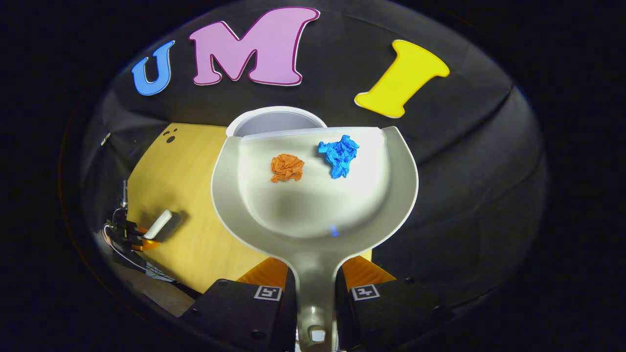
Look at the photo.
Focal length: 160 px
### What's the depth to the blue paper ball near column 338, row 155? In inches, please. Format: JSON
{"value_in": 6.7}

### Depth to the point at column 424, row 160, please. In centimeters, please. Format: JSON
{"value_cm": 40.7}

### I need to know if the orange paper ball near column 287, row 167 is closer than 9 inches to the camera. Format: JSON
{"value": true}

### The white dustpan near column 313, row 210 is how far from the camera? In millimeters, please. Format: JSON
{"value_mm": 163}

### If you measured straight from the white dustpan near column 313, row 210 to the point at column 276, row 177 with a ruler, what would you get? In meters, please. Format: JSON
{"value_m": 0.059}

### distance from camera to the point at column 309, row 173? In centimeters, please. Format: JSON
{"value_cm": 17.7}

